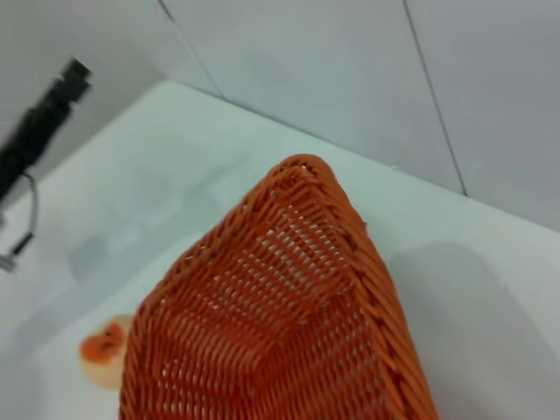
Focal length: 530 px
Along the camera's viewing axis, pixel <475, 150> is 36.9 cm out.
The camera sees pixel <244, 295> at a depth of 40.0 cm.
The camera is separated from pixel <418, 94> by 36.9 cm.
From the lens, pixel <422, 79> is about 35.2 cm away.
